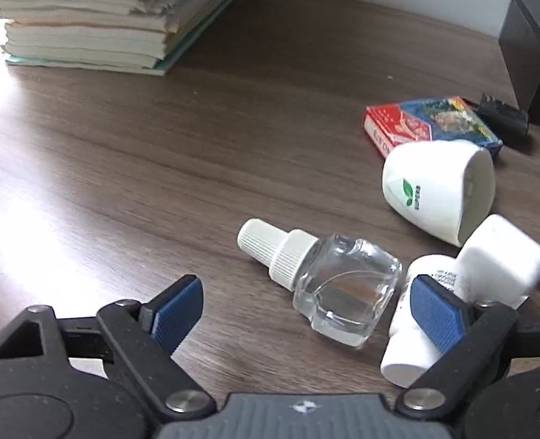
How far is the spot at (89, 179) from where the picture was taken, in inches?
~9.6in
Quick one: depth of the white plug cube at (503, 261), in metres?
~0.162m
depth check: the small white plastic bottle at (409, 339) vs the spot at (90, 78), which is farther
the spot at (90, 78)
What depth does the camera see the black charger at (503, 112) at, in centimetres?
~27.2cm
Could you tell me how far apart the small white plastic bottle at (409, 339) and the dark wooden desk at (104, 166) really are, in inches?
~8.3in
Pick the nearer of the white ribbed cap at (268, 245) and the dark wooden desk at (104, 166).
the white ribbed cap
